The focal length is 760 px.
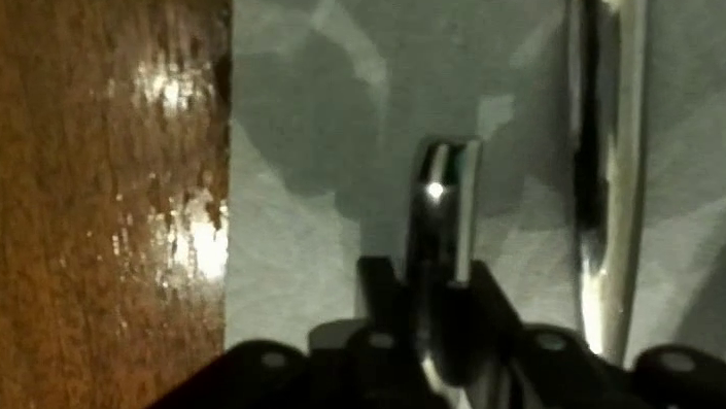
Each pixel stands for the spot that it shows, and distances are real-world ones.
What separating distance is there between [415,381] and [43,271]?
108mm

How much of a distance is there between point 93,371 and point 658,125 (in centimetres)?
14.8

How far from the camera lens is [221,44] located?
0.524 ft

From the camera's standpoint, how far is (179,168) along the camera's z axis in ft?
0.557

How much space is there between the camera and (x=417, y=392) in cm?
10.7

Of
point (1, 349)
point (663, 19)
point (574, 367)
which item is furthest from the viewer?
point (1, 349)

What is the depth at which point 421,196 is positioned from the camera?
0.530 ft

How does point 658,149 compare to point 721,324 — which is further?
point 721,324

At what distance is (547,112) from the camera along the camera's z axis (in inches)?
6.73

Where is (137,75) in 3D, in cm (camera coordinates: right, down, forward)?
(-4.9, -2.8, 16.1)

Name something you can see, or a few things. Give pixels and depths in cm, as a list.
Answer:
- folk (442,200): 15.9 cm

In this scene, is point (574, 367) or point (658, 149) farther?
point (658, 149)

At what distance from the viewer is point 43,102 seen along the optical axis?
161mm

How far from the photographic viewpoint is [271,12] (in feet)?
0.518

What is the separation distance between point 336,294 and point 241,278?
0.077 ft

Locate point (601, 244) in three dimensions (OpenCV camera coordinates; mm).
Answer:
(53, 9, 175)

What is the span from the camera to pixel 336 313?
18.8 centimetres
